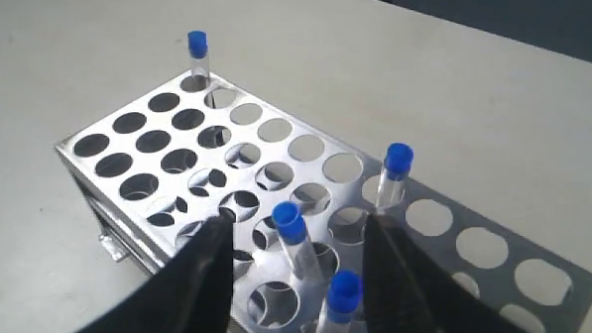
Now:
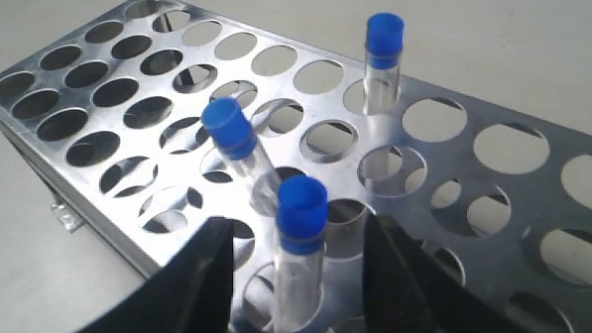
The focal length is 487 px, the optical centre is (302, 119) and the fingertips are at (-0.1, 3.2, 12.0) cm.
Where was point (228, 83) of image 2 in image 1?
[270, 163]
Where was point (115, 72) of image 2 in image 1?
[177, 142]
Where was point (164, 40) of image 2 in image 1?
[215, 116]
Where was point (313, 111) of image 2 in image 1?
[338, 198]
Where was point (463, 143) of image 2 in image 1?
[449, 239]
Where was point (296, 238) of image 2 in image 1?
[337, 312]
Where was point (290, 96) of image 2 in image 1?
[320, 182]
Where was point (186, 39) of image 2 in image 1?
[233, 117]
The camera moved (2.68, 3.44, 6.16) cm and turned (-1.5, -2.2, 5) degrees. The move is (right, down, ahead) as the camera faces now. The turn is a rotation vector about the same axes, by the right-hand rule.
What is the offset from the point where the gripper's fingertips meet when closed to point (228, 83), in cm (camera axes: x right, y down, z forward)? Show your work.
Same point in image 1: (270, 163)
Lens distortion: small
Without the rotation = (270, 163) rotated by (1.5, 2.2, -5) degrees = (292, 152)
Parallax in y = 152 - 83 = 69 px
Pixels from centre = 152 - 119 = 33 px
Depth = (focal length * move down - pixels from centre * move ahead) / parallax = (487 * 3.44 - 33 * 6.16) / 69 = (1675.28 - 203.28) / 69 = 1472 / 69 = 21.3 cm
Right of the camera = (x - centre x) * depth / focal length = (228 - 302) * 21.3 / 487 = -3.2 cm
Down from the camera = (y - centre y) * depth / focal length = (83 - 119) * 21.3 / 487 = -1.6 cm
From the fingertips = (right, down, depth) - fingertips = (-3.2, -1.6, 21.3) - (-0.1, 3.2, 12.0) = (-3.1, -4.8, 9.3) cm
Between the fingers? no
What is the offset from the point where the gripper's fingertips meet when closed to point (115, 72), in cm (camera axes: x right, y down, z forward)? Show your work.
Same point in image 1: (177, 142)
Lens distortion: small
Without the rotation = (177, 142) rotated by (1.5, 2.2, -5) degrees = (199, 139)
Parallax in x = 199 - 115 = 84 px
Pixels from centre = 199 - 302 = -103 px
Depth = (focal length * move right - pixels from centre * move ahead) / parallax = (487 * 2.68 - (-103) * 6.16) / 84 = (1305.16 - (-634.48)) / 84 = 1939.64 / 84 = 23.1 cm
Right of the camera = (x - centre x) * depth / focal length = (115 - 302) * 23.1 / 487 = -8.9 cm
Down from the camera = (y - centre y) * depth / focal length = (72 - 119) * 23.1 / 487 = -2.2 cm
From the fingertips = (right, down, depth) - fingertips = (-8.9, -2.2, 23.1) - (-0.1, 3.2, 12.0) = (-8.8, -5.4, 11.1) cm
Between the fingers? no
